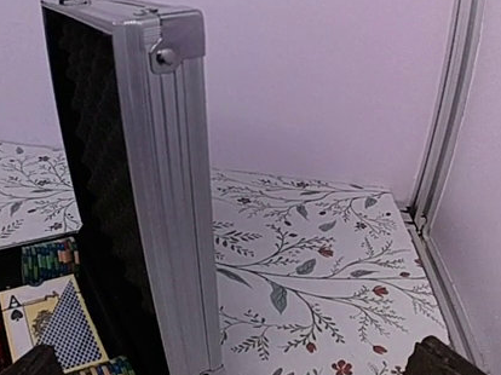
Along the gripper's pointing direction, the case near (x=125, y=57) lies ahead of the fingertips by 6.0cm.
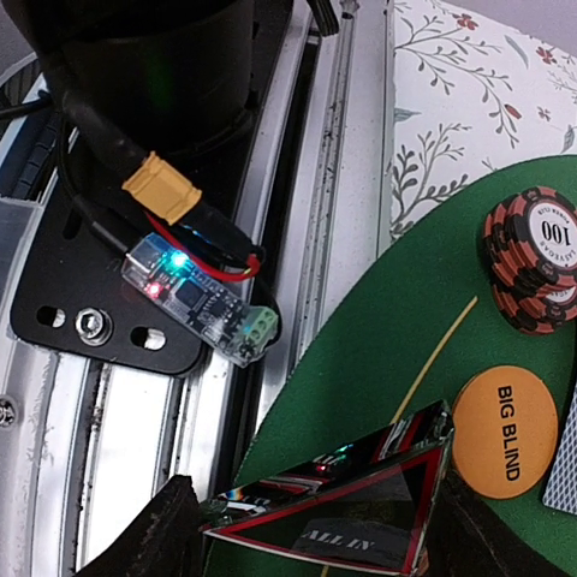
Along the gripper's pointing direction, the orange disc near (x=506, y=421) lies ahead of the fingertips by 3.3cm.
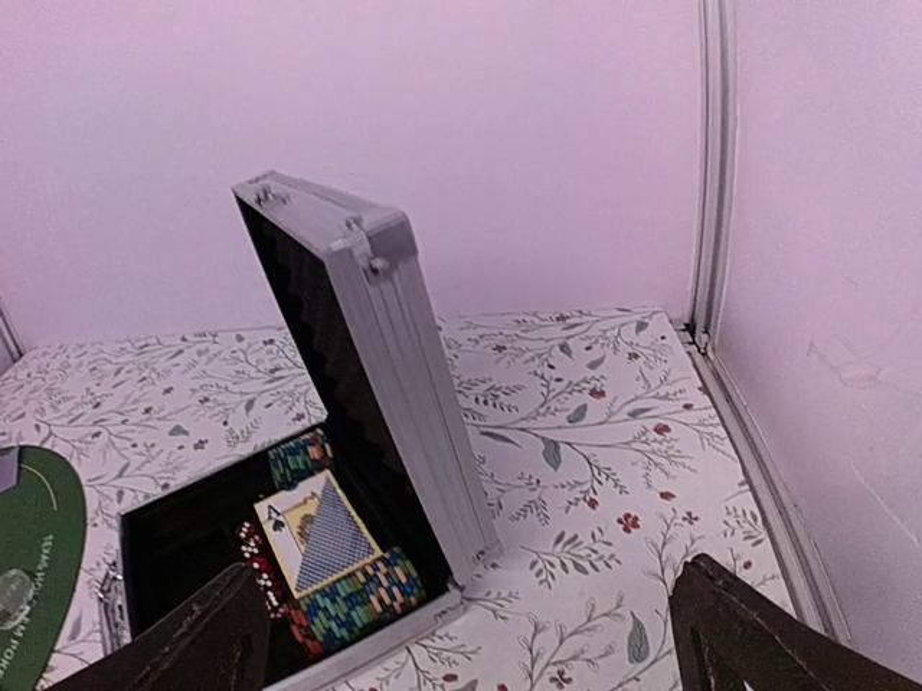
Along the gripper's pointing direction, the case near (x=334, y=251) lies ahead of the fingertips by 8.1cm.
